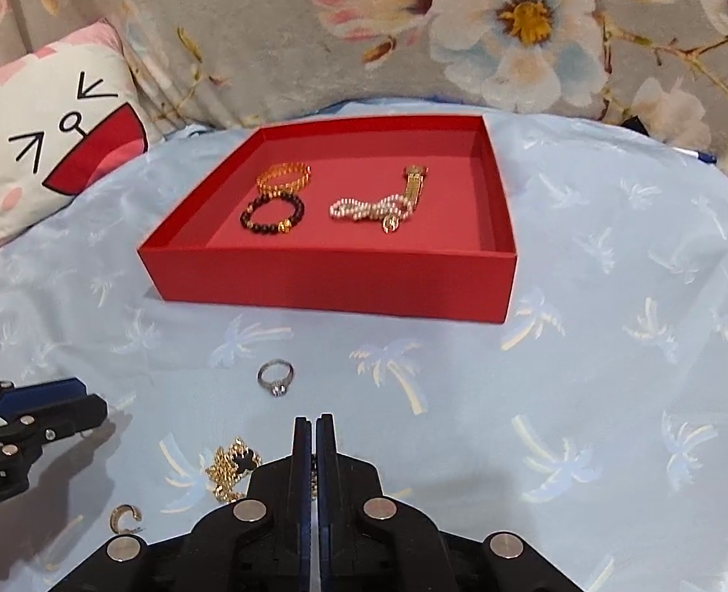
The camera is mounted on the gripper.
I want to know how far the spot at column 659, row 397 is from the camera. -> 6.9 inches.
Distance of the spot at column 529, row 430 from the lens? -> 6.8 inches.
Is the separation between the spot at column 392, row 150 and the camera under 8 inches? -> No.
